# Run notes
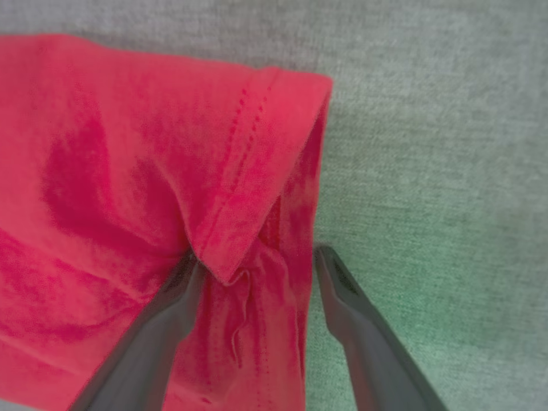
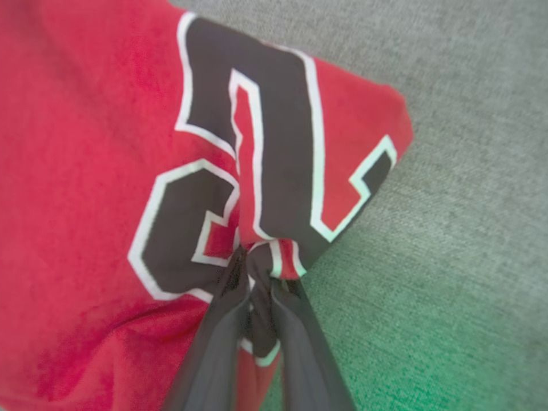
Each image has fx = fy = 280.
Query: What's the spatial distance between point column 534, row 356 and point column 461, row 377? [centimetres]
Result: 2.2 cm.
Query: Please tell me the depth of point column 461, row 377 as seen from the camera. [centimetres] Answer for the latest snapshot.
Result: 8.3 cm.
